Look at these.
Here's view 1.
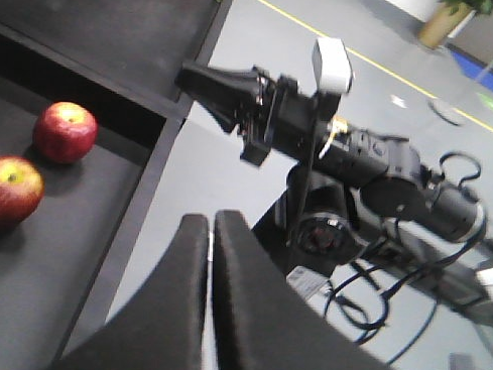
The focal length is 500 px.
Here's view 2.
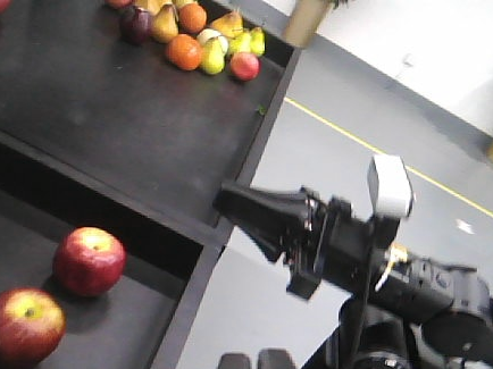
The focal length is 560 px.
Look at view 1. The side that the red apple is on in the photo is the left.
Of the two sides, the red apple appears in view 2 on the left.
